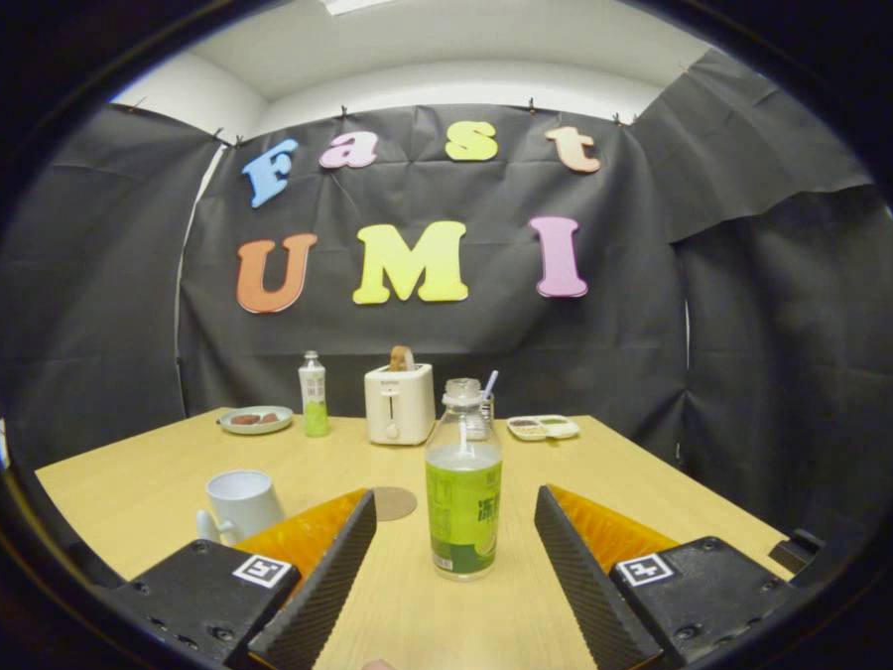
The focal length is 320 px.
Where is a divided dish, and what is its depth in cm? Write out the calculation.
Position in the image: (543, 427)
Endpoints: (508, 429), (578, 426)
Size in the image = √((578 - 508)² + (429 - 426)²) = 70 px
Actual size ≈ 15.8 cm
Depth = focal length × actual size / size in the image = 320 × 15.8 / 70 = 72.2 cm
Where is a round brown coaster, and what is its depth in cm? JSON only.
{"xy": [395, 503], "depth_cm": 37.8}
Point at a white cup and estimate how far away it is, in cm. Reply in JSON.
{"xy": [242, 503], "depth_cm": 21.4}
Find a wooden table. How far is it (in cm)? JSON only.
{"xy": [658, 486], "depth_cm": 36.2}
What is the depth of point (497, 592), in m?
0.204
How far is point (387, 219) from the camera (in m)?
0.918
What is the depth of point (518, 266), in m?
0.912
